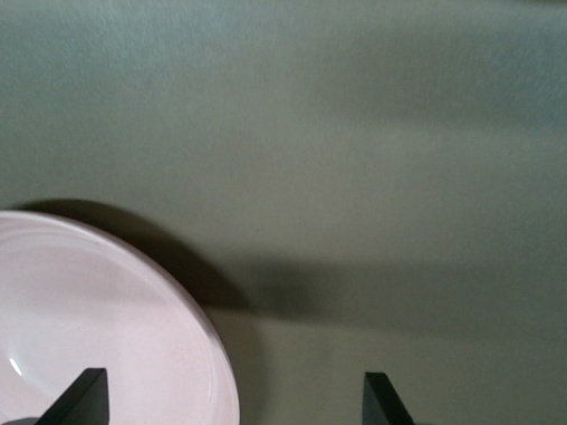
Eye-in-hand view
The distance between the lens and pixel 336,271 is twenty centimetres.
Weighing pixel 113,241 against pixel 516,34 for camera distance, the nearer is pixel 516,34.
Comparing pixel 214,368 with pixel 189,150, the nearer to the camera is pixel 189,150.
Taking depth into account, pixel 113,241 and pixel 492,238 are sixteen centimetres apart.
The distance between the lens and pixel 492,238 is eighteen centimetres.
